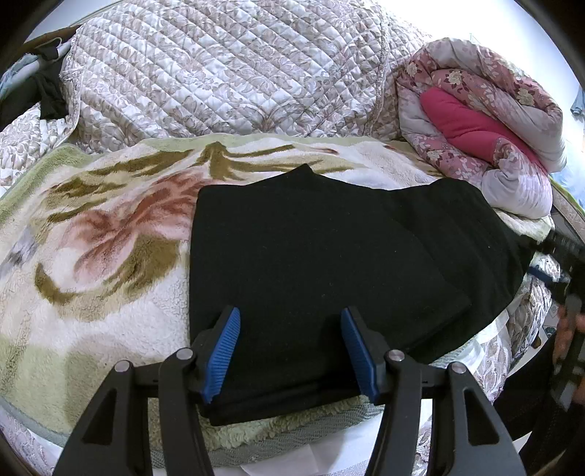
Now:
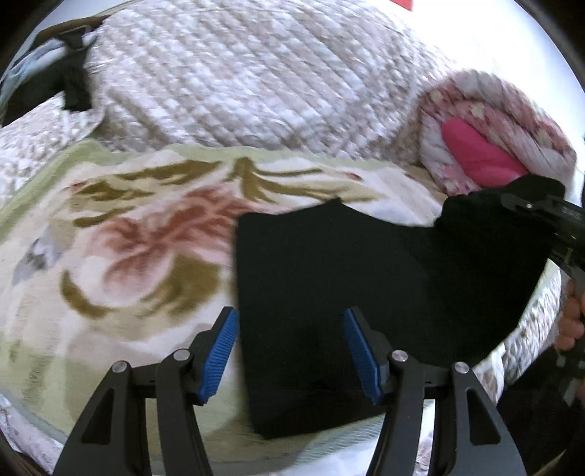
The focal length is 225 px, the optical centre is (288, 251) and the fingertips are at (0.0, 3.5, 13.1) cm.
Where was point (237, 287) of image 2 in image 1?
[190, 257]
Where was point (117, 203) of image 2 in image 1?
[90, 197]
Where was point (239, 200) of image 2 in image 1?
[206, 180]
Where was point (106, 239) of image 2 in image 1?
[79, 231]
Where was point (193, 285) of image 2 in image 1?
[151, 261]
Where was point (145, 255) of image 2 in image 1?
[112, 241]
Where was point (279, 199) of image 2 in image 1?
[248, 176]
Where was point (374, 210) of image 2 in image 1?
[350, 177]
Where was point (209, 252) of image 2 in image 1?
[171, 229]
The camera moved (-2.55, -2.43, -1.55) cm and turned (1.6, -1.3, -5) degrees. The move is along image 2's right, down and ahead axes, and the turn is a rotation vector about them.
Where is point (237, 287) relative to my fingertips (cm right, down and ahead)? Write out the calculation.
In image 1: (190, 257)
Lens distortion: too large to triangulate
Depth ≈ 17.1 cm
Right of the camera = (x - centre x) × depth / focal length = (237 - 288) × 17.1 / 225 = -3.9 cm
Down from the camera = (y - centre y) × depth / focal length = (287 - 251) × 17.1 / 225 = 2.7 cm
Offset = (right, down, depth) - fingertips = (-3.9, 2.7, 17.1) - (0.0, 3.5, 13.1) = (-3.9, -0.8, 4.0) cm
If I closed now, would that point be between the fingertips? no
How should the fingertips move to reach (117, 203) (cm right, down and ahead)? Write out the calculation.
In image 1: (90, 197)
Lens distortion: too large to triangulate
Depth ≈ 22.3 cm
Right of the camera ≈ -22.0 cm
Down from the camera ≈ -6.2 cm
Offset = (right, down, depth) - fingertips = (-22.0, -6.2, 22.3) - (0.0, 3.5, 13.1) = (-22.0, -9.7, 9.2) cm
If I closed now, would that point be between the fingertips? no
